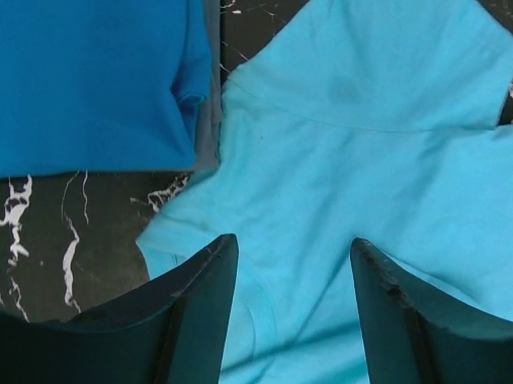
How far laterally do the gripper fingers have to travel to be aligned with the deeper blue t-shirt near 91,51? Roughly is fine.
0.12 metres to the left

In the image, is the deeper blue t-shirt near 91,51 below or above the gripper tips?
above

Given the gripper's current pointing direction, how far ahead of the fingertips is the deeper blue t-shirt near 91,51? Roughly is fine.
0.13 metres

